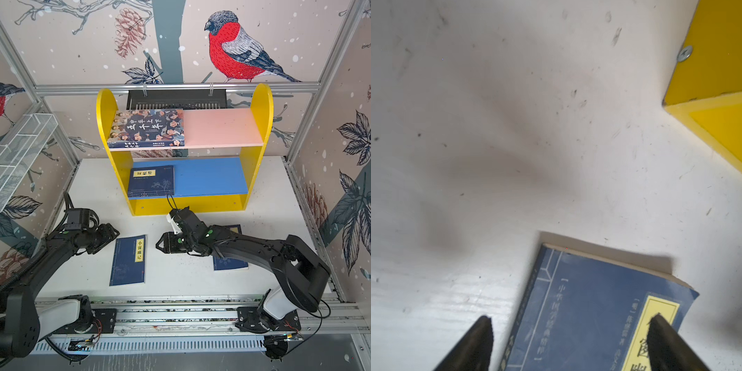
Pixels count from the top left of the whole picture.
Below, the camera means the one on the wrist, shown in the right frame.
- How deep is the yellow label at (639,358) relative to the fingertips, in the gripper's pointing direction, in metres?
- 0.044m
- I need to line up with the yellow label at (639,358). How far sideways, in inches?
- right by 2.2in
